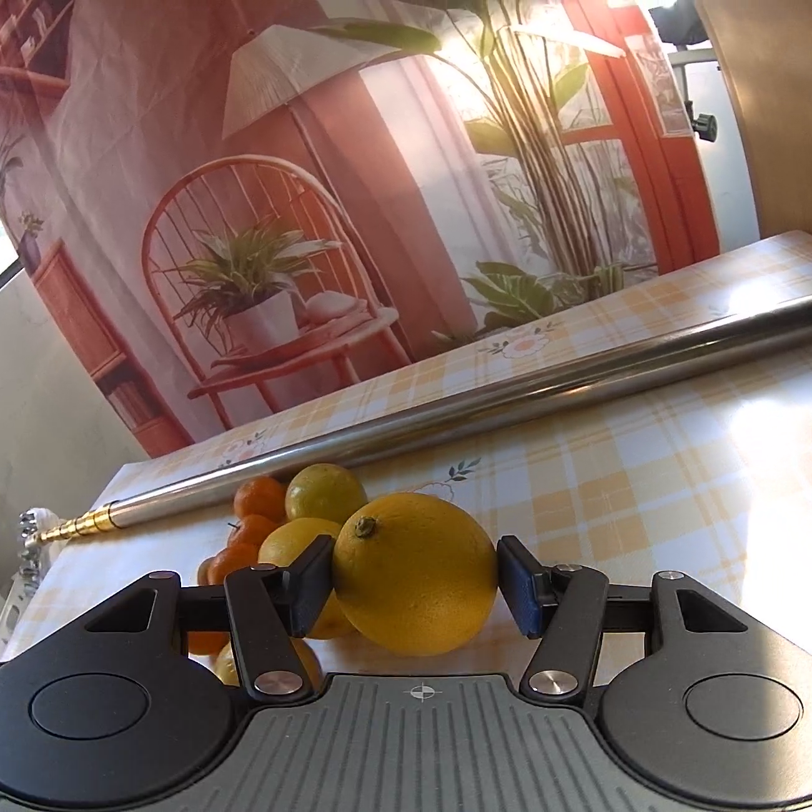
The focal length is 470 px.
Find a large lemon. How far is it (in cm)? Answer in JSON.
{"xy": [416, 572], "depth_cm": 11.8}
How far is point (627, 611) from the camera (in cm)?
8.7
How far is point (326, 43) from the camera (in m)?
0.446
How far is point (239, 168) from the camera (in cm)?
57.8
